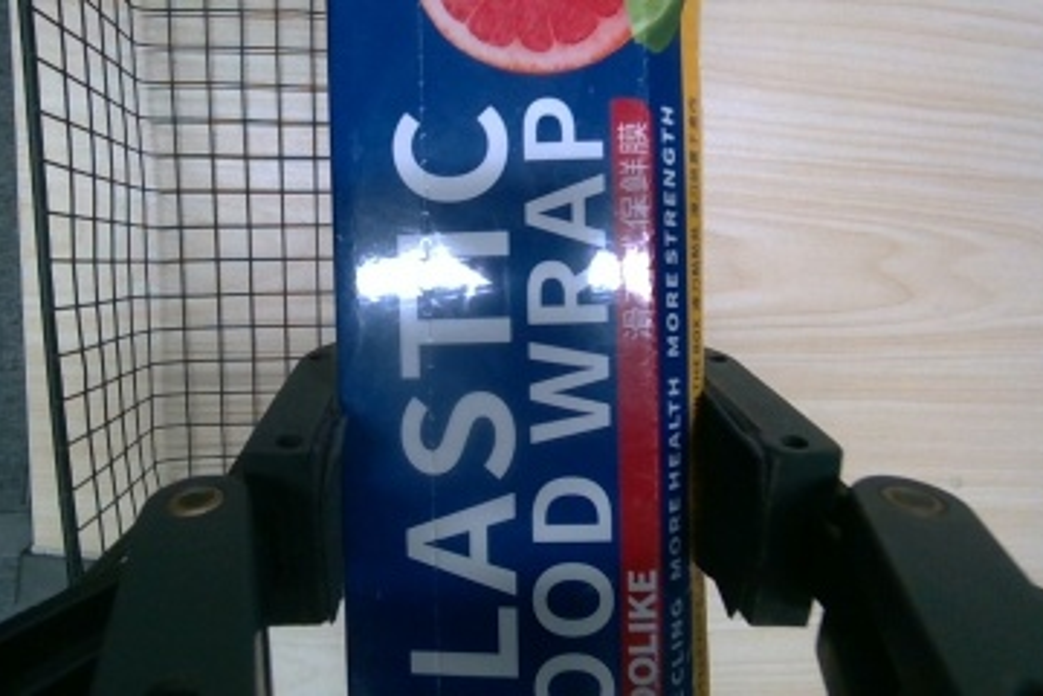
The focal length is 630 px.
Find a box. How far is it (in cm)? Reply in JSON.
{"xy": [514, 117], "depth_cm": 7.8}
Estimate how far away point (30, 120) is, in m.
0.17
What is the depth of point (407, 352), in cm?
8.1
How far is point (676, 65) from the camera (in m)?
0.08
